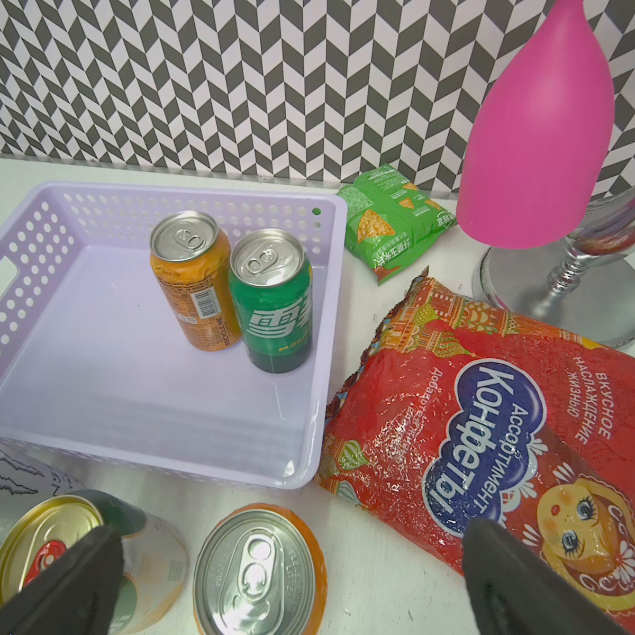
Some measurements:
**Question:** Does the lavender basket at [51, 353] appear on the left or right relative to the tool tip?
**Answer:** Left.

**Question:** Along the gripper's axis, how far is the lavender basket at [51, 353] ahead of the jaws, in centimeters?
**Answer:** 25.3 cm.

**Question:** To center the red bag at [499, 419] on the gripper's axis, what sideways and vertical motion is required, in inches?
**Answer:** Right: 6.3 in, down: 3.1 in.

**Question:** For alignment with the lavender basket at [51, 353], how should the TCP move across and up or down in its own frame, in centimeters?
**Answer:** Left: 23.1 cm, down: 9.3 cm.

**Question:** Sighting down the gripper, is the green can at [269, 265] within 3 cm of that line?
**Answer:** Yep.

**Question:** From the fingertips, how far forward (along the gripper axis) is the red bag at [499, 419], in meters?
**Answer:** 0.141 m.

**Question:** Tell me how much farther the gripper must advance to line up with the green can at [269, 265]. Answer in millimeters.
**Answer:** 188 mm.

